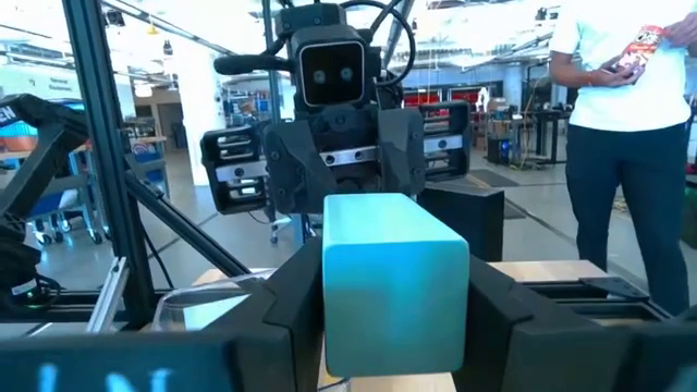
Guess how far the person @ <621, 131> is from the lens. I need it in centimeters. 127.1 centimeters
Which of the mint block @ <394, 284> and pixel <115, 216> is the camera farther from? Pixel <115, 216>
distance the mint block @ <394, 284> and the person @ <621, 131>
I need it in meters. 1.579 meters
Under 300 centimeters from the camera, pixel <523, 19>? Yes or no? No
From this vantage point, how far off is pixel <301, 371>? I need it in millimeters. 68 millimeters
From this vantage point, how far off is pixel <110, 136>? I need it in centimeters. 48.3 centimeters
